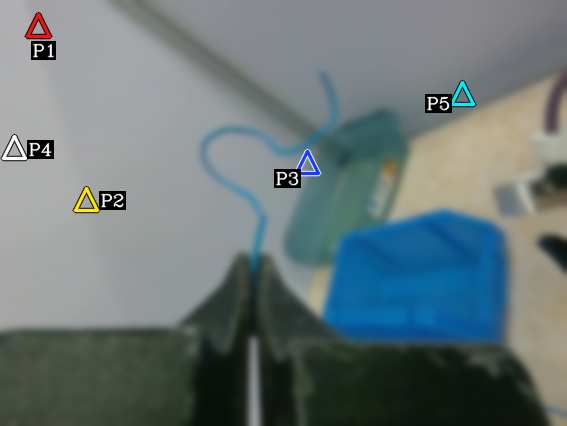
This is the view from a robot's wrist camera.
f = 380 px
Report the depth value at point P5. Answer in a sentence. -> That's 78.1 cm.
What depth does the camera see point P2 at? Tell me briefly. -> Somewhere near 67.9 cm.
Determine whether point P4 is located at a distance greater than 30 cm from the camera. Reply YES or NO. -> YES
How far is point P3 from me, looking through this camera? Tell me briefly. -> Approximately 100.8 cm.
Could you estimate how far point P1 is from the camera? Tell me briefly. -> Depth: 69.6 cm.
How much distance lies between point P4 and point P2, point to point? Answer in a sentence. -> I'd say 14.6 cm.
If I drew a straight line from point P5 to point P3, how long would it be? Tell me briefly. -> ~38.5 cm
